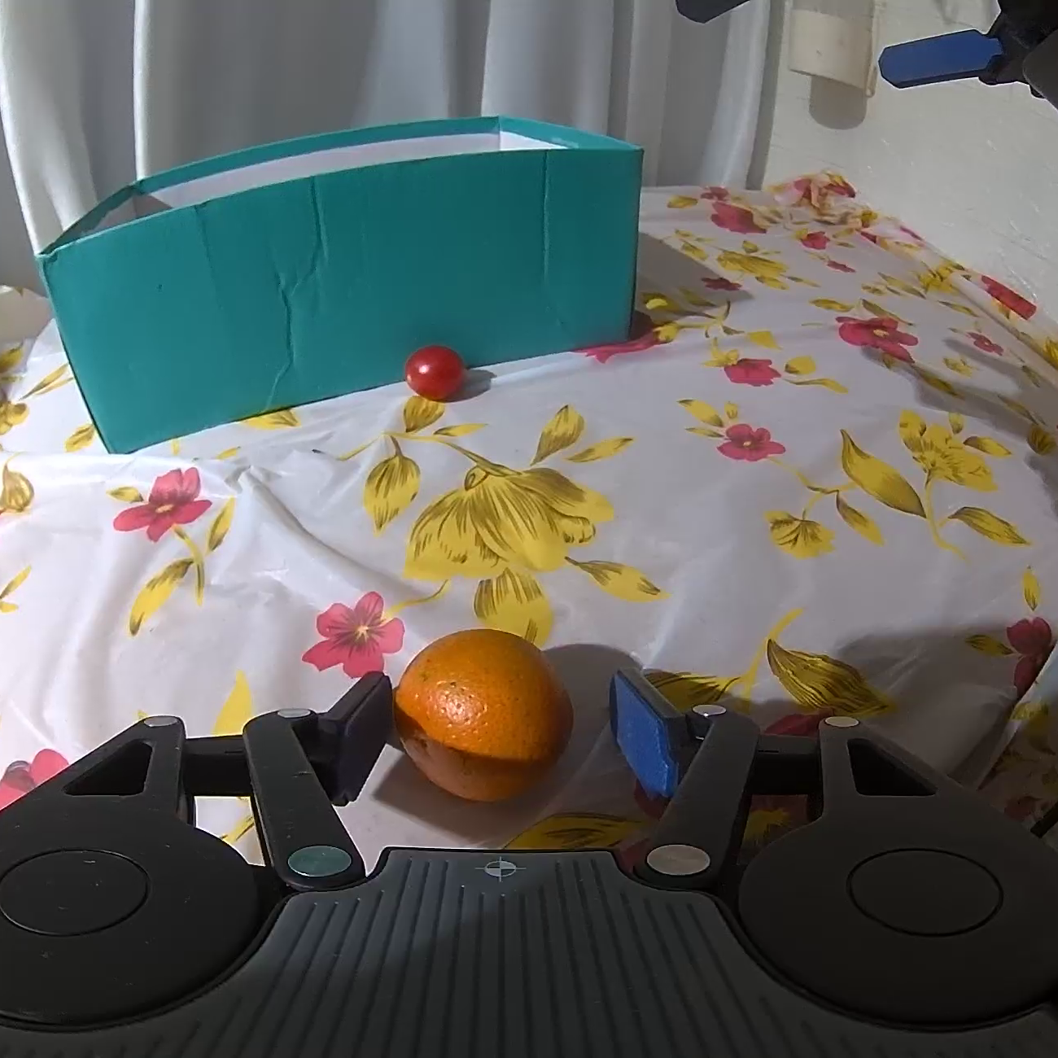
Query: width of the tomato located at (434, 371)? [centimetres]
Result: Roughly 2.8 cm.
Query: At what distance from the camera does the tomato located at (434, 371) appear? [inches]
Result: Its depth is about 10.6 in.
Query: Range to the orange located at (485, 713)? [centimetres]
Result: Depth: 12.0 cm.
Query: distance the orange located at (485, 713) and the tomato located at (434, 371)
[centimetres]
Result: ~18.7 cm
